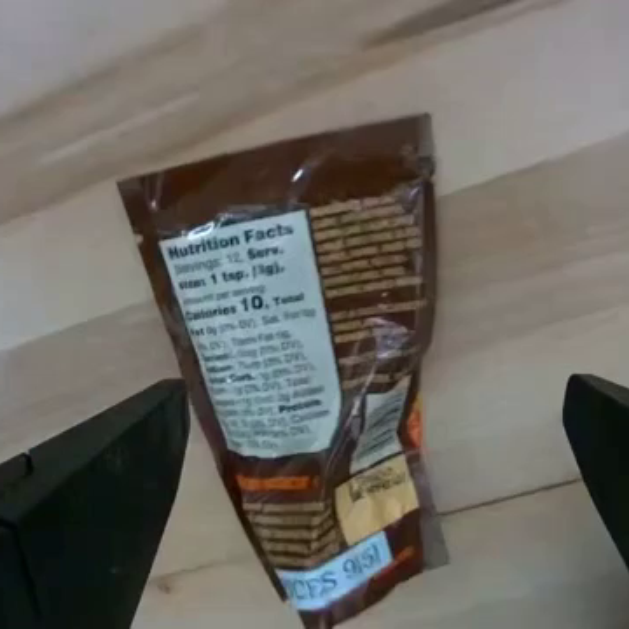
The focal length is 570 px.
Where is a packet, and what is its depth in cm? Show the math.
Pixel: (287, 228)
Opposite edges: (272, 145), (384, 594)
Size in pixels = sqrt((384 - 272)**2 + (594 - 145)**2) = 463 px
True size ~ 12.6 cm
Distance from the camera = focal length * true size / size in pixels = 570 * 12.6 / 463 = 15.5 cm
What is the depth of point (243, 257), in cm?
14.6
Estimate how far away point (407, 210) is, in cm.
14.1
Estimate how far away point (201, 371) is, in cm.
15.9
